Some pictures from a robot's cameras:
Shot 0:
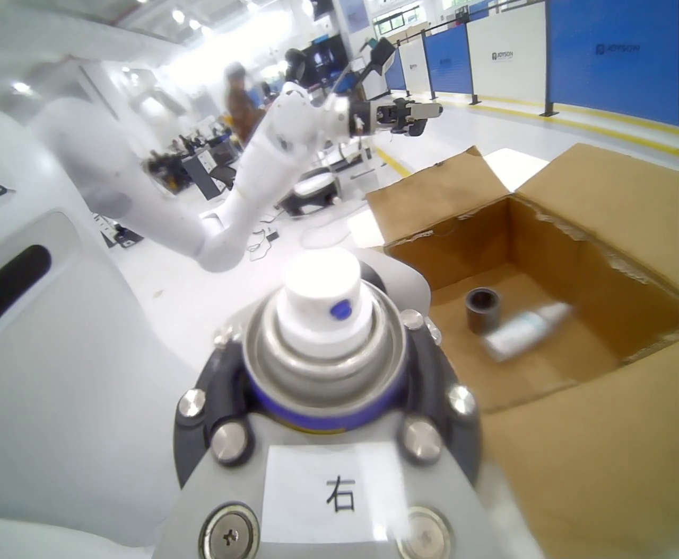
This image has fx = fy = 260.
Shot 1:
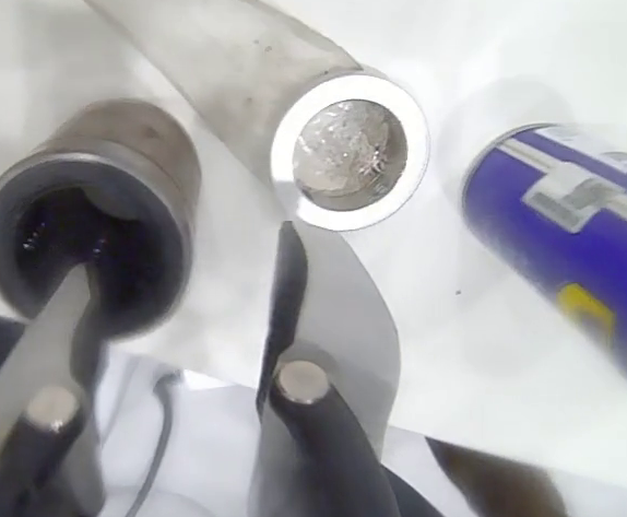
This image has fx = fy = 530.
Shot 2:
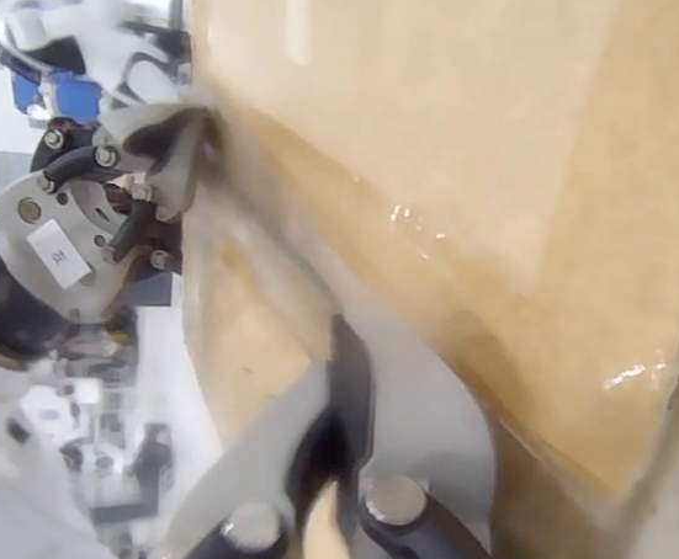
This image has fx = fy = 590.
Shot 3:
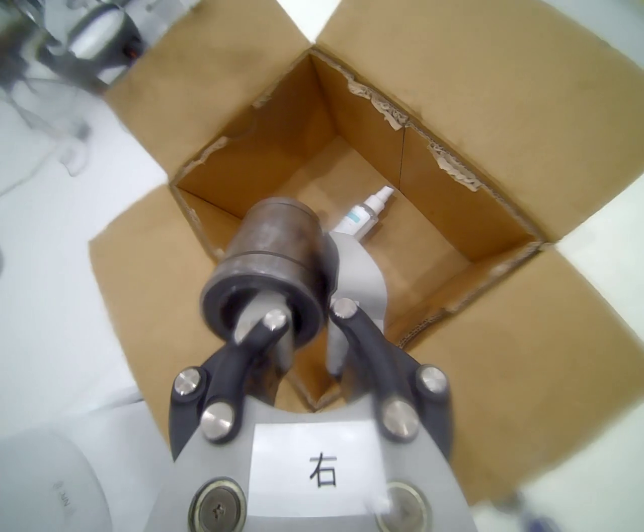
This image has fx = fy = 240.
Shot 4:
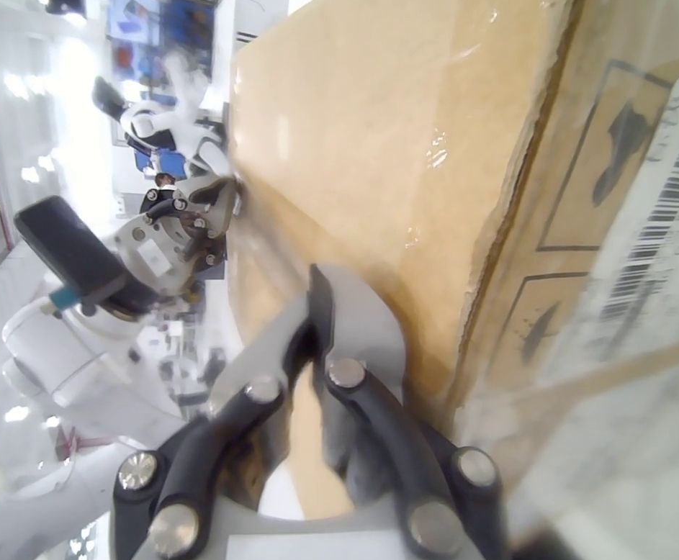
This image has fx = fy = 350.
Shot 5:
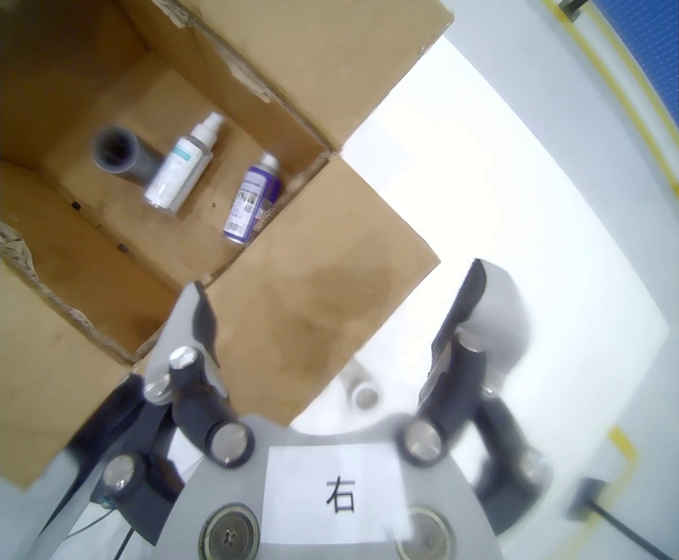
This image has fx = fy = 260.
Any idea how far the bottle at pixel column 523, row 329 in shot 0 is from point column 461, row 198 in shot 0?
0.24 metres
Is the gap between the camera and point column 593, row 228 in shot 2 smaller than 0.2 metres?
yep
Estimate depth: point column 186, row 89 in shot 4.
2.15 metres
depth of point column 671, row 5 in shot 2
0.10 metres
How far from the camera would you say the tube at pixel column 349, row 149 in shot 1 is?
0.18 metres
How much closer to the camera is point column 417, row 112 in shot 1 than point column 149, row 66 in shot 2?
2.24 metres
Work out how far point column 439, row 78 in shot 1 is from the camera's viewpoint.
0.18 metres
